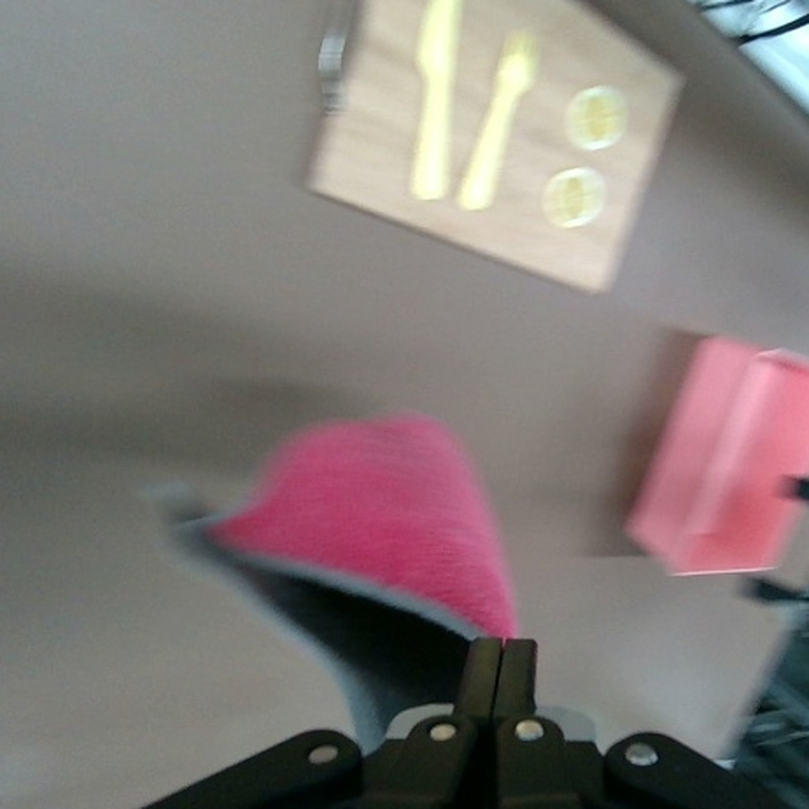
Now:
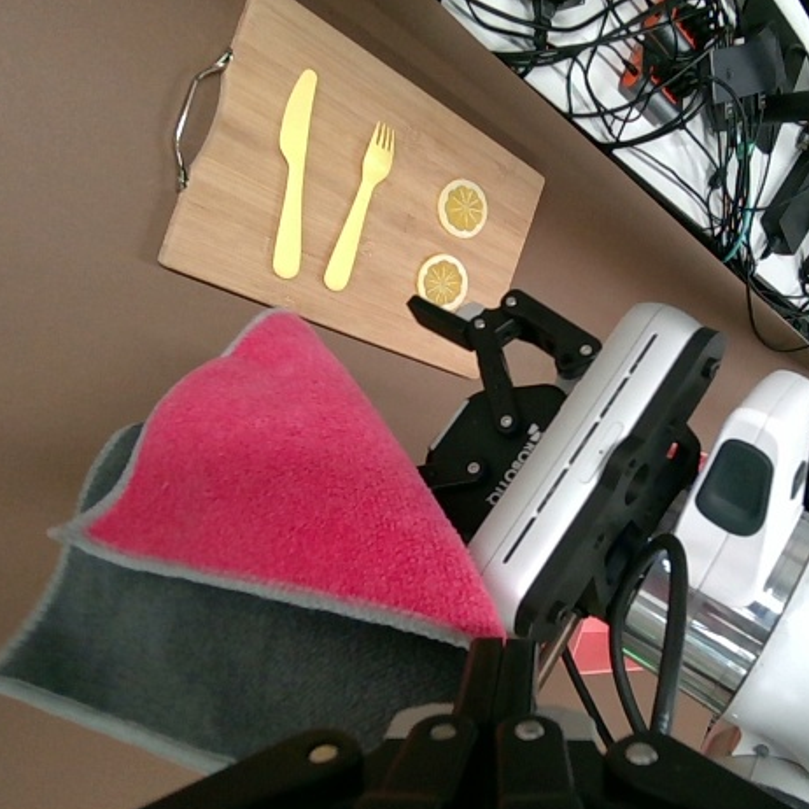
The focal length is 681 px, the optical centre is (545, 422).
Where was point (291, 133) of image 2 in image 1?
[430, 47]
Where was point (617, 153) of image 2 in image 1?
[748, 47]
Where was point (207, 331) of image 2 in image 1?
[353, 256]
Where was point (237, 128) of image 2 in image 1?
[381, 46]
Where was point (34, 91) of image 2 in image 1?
[197, 21]
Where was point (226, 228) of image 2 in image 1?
[371, 152]
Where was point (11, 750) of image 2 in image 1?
[206, 625]
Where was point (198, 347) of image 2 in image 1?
[346, 272]
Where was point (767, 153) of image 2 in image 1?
out of view
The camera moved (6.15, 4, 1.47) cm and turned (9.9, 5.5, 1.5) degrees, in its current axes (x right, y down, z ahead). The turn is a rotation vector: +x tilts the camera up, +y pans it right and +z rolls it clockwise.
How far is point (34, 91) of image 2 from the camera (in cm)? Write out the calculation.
Same point in image 1: (197, 21)
Lens distortion: small
Without the rotation = (197, 21) rotated by (-9.9, -5.5, -1.5) degrees = (134, 159)
Shift in x = 134 - 34 = 100 px
Pixels from centre = 134 - 545 = -411 px
Depth = (focal length * move right - pixels from centre * move ahead) / shift = (681 * 6.15 - (-411) * 1.47) / 100 = (4188.15 - (-604.17)) / 100 = 4792.32 / 100 = 47.9 cm
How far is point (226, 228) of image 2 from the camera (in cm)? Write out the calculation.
Same point in image 1: (371, 152)
Lens distortion: small
Without the rotation = (371, 152) rotated by (-9.9, -5.5, -1.5) degrees = (305, 280)
Shift in x = 305 - 226 = 79 px
Pixels from centre = 305 - 545 = -240 px
Depth = (focal length * move right - pixels from centre * move ahead) / shift = (681 * 6.15 - (-240) * 1.47) / 79 = (4188.15 - (-352.8)) / 79 = 4540.95 / 79 = 57.5 cm
